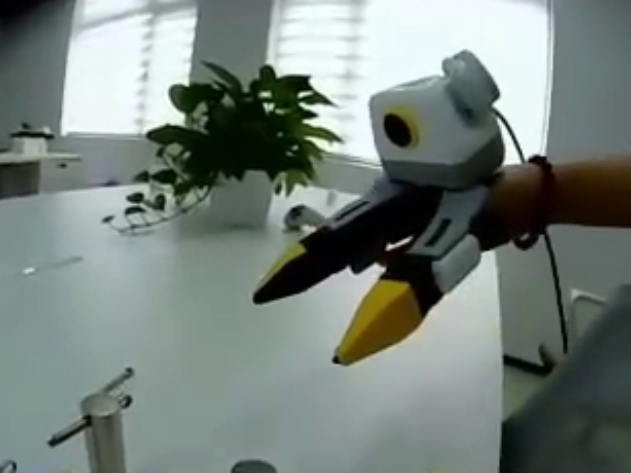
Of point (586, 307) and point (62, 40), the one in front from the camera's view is point (586, 307).
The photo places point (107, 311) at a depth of 0.41 metres.
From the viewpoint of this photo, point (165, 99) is 3.17 metres away.
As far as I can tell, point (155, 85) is 3.21 metres from the camera.
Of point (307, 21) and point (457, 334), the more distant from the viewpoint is point (307, 21).
